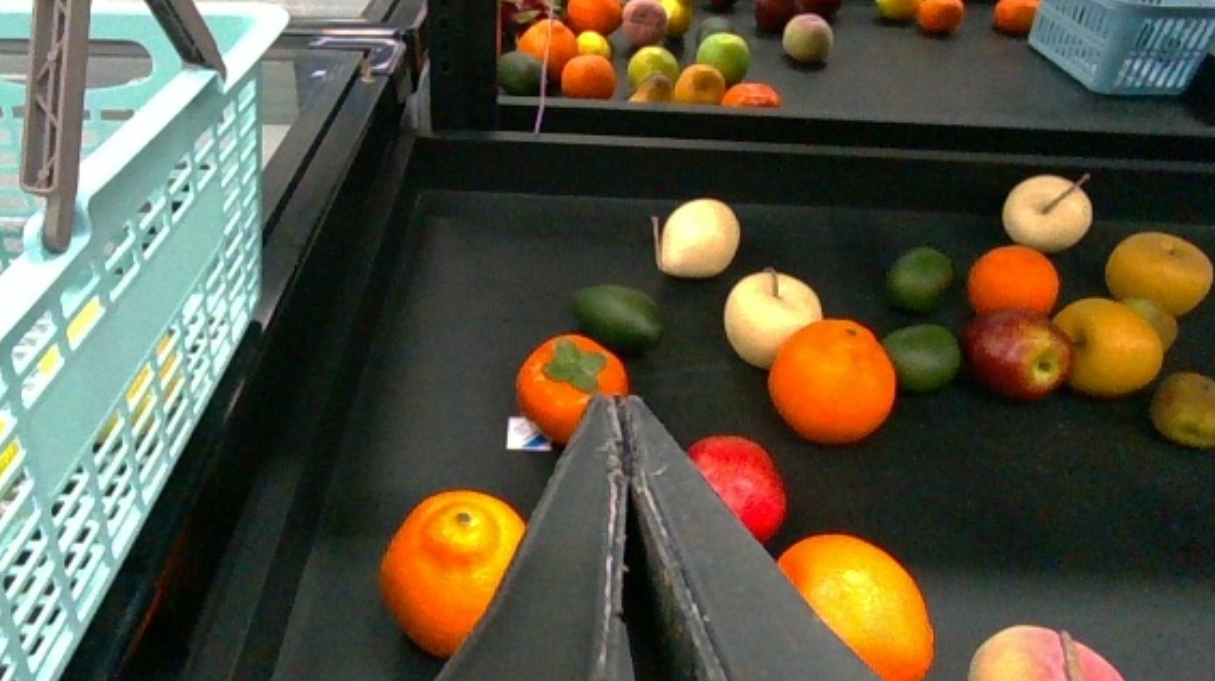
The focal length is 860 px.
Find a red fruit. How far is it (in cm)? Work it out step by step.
Position in the image: (738, 482)
Endpoints: (715, 437), (782, 524)
Apparent size = sqrt((782 - 715)^2 + (524 - 437)^2) = 110 px
Real size ≈ 7.1 cm
Depth = focal length * real size / apparent size = 860 * 7.1 / 110 = 55.5 cm
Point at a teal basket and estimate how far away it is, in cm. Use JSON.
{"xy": [41, 280], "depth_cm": 26.0}
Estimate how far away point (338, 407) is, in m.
0.666
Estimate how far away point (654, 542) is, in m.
0.077
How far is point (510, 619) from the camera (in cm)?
6.5
